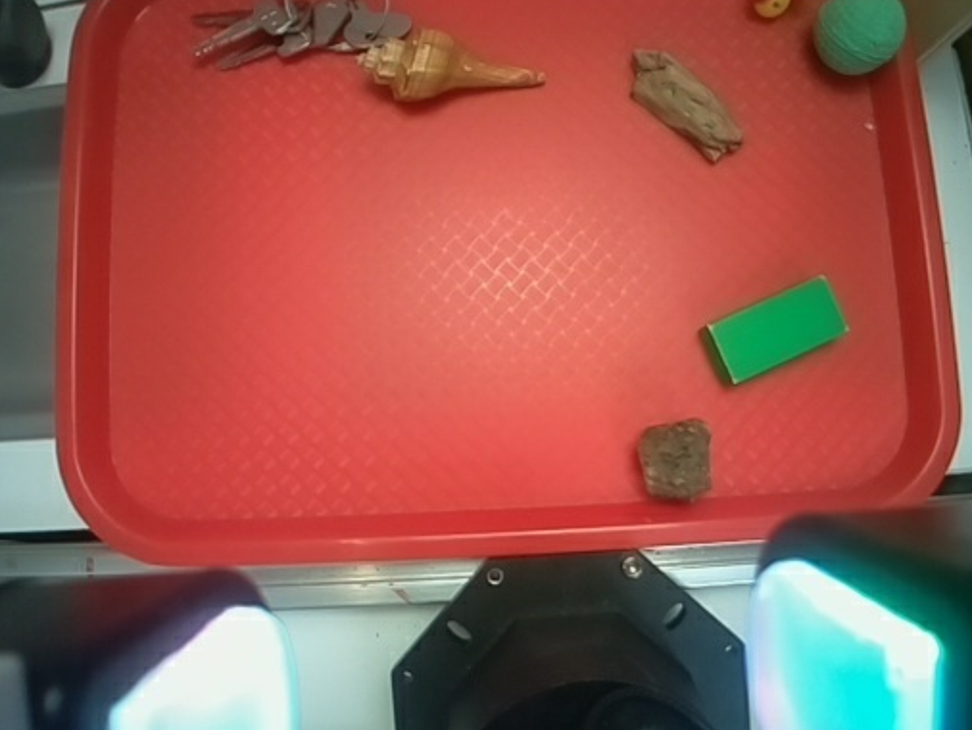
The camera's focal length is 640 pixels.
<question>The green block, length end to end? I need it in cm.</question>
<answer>Approximately 6.2 cm.</answer>
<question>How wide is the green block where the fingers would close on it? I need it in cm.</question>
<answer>Approximately 2.8 cm.</answer>
